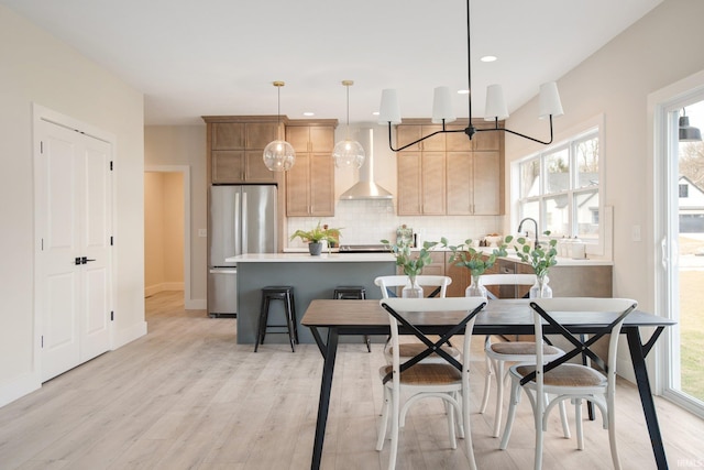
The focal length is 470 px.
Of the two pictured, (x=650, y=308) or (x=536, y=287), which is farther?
(x=650, y=308)

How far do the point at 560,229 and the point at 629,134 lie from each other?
1759mm

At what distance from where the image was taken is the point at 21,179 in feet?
11.2

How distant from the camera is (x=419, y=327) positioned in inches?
85.4

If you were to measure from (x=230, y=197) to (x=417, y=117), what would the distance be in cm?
281

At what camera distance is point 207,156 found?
21.2 feet

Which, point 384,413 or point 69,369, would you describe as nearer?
point 384,413

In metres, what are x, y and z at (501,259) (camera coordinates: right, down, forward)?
(1.62, 0.26, 5.07)

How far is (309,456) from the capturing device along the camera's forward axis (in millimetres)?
2400

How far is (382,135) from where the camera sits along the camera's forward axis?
6871 mm

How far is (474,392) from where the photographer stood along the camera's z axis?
11.0ft

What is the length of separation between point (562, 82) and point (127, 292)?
5034mm

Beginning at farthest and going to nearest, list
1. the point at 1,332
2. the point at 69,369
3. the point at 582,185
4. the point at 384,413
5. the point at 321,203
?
1. the point at 321,203
2. the point at 582,185
3. the point at 69,369
4. the point at 1,332
5. the point at 384,413

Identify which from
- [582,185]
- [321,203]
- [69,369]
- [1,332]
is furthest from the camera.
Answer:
[321,203]

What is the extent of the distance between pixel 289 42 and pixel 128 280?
3.01m

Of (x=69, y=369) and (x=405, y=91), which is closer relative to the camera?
(x=69, y=369)

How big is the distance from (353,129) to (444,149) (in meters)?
1.37

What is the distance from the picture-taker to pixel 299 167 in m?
6.71

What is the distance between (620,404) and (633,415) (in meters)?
0.20

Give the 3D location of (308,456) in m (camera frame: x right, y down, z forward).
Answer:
(-0.22, 1.14, 2.40)

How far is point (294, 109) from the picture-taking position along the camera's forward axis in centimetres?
611

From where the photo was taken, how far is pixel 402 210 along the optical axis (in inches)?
265

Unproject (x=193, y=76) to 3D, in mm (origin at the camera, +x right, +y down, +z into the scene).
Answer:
(-1618, -1612, 4746)
